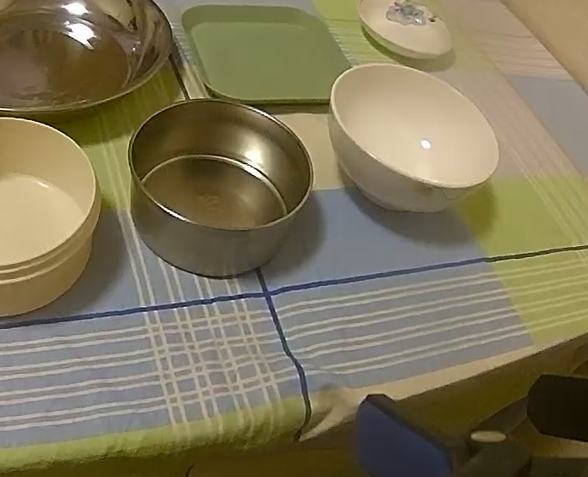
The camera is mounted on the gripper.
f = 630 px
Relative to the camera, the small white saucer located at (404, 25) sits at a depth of 59.2 cm.
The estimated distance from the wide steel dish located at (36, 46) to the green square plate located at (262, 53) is 19.0 cm.
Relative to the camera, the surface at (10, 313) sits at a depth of 31.2 cm.
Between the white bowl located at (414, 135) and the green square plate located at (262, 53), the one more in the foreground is the white bowl.
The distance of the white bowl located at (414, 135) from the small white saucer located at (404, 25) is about 19.0 cm.
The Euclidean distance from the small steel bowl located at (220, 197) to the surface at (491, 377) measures 21.5 cm.
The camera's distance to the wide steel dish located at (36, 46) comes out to 45.9 cm.
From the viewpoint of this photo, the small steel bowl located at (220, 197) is 41.1 cm away.
